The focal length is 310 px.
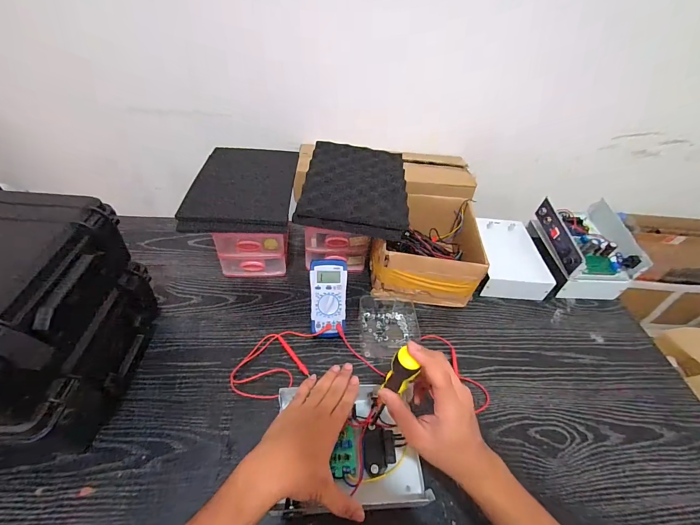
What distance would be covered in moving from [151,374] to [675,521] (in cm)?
80.3

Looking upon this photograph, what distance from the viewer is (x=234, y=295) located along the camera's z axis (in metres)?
0.638

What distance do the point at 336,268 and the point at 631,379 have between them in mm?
585

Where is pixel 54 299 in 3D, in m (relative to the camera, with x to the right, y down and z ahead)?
(-0.320, 0.040, 0.339)

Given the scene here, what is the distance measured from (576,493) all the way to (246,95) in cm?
156.4

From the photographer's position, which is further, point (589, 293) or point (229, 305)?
point (589, 293)

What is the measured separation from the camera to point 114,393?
1.526 feet

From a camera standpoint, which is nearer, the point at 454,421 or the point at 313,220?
the point at 454,421

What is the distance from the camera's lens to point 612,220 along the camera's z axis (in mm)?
707

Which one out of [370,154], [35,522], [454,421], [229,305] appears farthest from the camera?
[370,154]

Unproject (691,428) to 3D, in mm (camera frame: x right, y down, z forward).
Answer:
(579, 282, 530)

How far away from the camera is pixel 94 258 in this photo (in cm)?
39.3

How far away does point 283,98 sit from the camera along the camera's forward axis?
137.9cm

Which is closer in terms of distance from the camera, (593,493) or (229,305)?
(593,493)

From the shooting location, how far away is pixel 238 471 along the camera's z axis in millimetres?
336

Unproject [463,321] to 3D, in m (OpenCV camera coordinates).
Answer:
(0.229, 0.118, 0.631)

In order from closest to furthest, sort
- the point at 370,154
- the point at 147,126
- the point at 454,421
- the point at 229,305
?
1. the point at 454,421
2. the point at 229,305
3. the point at 370,154
4. the point at 147,126

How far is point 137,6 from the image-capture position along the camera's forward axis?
3.387 feet

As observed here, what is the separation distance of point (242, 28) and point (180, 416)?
1365mm

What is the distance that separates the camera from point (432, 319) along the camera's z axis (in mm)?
622

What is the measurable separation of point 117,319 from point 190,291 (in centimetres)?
15.7

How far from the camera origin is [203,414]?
48.1 centimetres

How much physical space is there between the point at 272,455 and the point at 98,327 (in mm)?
314
